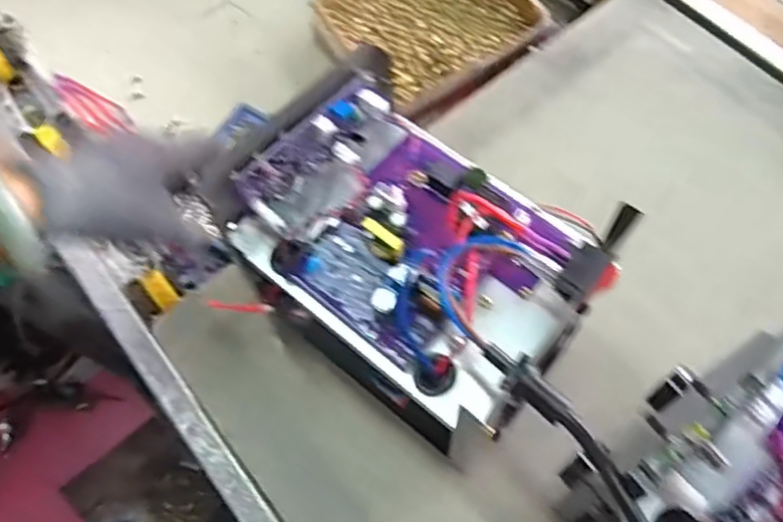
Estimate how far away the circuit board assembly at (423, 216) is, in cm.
39.1
